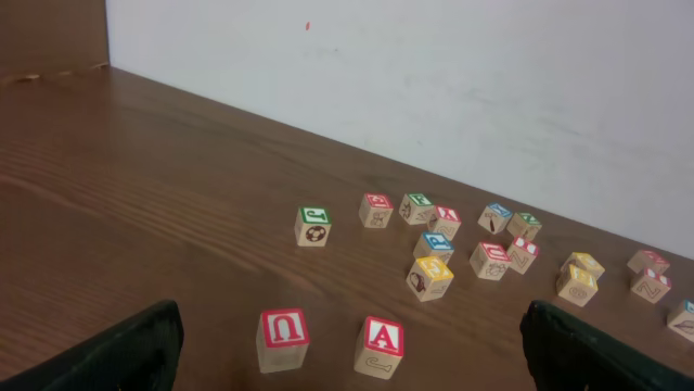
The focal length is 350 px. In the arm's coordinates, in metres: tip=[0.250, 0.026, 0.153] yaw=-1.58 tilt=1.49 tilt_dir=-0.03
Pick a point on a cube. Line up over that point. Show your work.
Cube: at (429, 276)
Spot straight below the gripper: below the image
Gap right in the image ~ 0.117 m
Gap up in the image ~ 0.185 m
Image right, in the arm's axes = (cos(yaw), sin(yaw)) = (cos(-1.58), sin(-1.58)) = (-0.009, -1.000)
Image up, in the arm's axes = (-sin(yaw), cos(yaw)) = (1.000, -0.009)
Move = gap right * image right + gap up * image up = 0.117 * (-0.009, -1.000) + 0.185 * (1.000, -0.009) = (0.184, -0.119) m
New position = tip + move = (0.250, 0.026) + (0.184, -0.119) = (0.434, -0.093) m
Length of the move = sqrt(0.184**2 + (-0.119)**2) = 0.219 m
Already lined up (within 0.02 m)? 0.219 >= 0.02, so no
